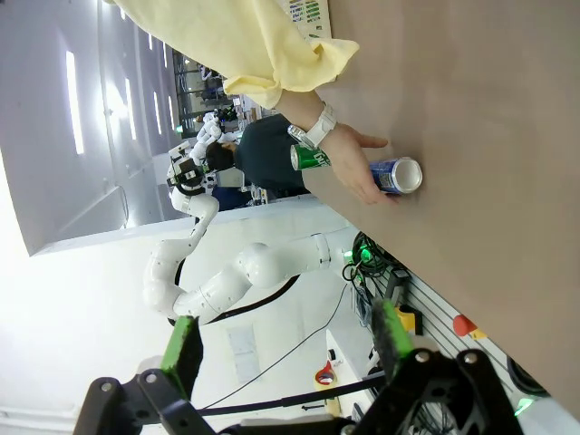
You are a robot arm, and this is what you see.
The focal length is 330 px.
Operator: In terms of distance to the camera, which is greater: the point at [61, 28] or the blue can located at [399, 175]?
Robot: point at [61, 28]
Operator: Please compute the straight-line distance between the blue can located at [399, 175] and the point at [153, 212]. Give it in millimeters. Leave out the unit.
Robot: 5185
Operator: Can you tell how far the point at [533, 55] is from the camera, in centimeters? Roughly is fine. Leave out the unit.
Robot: 22
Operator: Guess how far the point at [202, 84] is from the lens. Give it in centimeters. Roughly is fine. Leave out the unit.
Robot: 555
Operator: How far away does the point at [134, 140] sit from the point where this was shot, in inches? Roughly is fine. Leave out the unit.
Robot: 172
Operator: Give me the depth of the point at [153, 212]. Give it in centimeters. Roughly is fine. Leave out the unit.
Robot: 505
